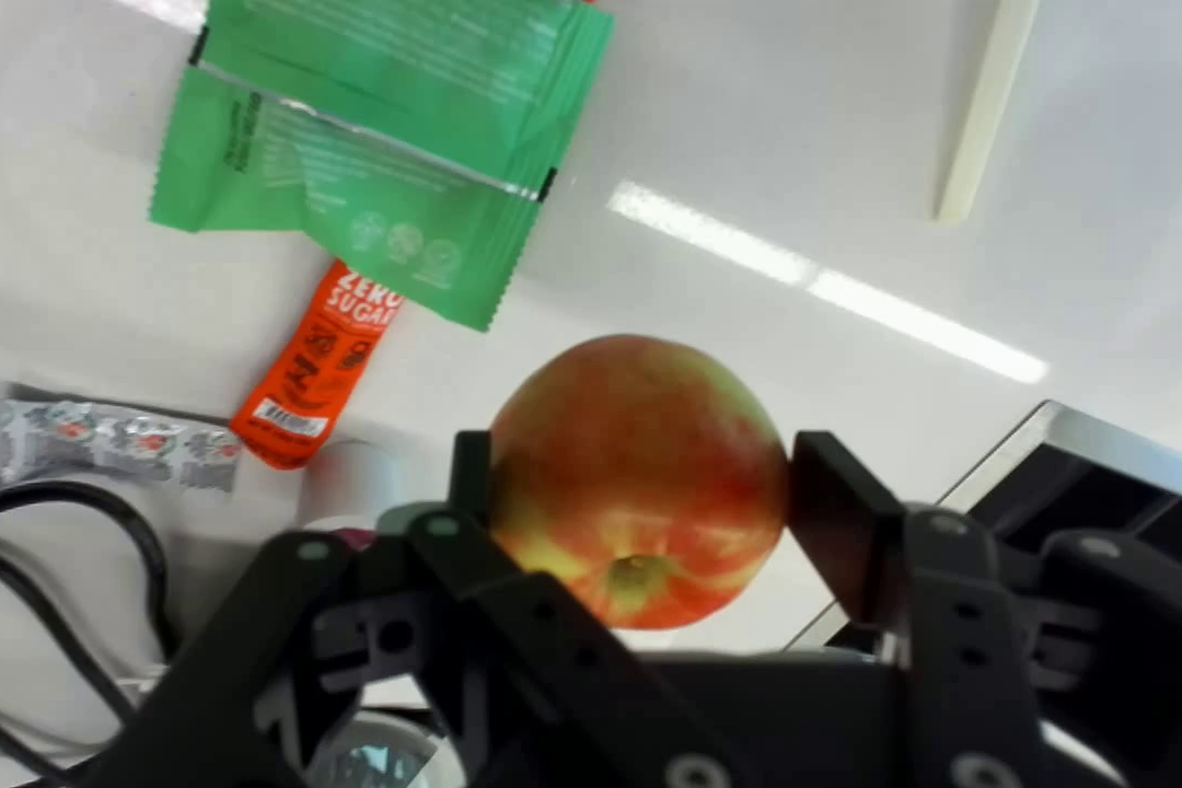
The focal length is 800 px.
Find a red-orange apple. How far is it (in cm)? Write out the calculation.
Pixel: (638, 471)
Edge pixels: (516, 391), (763, 564)
Apparent span = √((763 − 516)² + (564 − 391)²) = 302 px
True span ≈ 5.9 cm
Distance = focal length × true span / apparent span = 800 × 5.9 / 302 = 15.6 cm
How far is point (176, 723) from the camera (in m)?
0.08
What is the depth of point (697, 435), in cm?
14.9
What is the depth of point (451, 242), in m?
0.22
